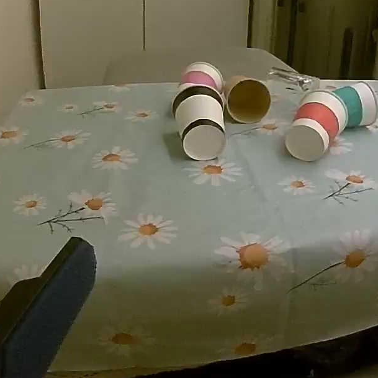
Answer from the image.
1. What depth does the camera see point (175, 214) at?
Options: 0.641 metres | 1.719 metres | 0.391 metres | 1.050 metres
0.391 metres
2. From the camera, how far is the light blue daisy cloth @ (188, 214)?
Options: 0.393 metres | 0.849 metres
0.393 metres
3. Find the depth of point (137, 231).
Options: 0.184 metres | 0.372 metres
0.372 metres
4. Which one is less deep in the scene, point (273, 291) or point (51, 63)?
Options: point (273, 291) | point (51, 63)
point (273, 291)
5. Point (271, 48) vs point (325, 250), which is nearer the lens?
Options: point (271, 48) | point (325, 250)
point (325, 250)
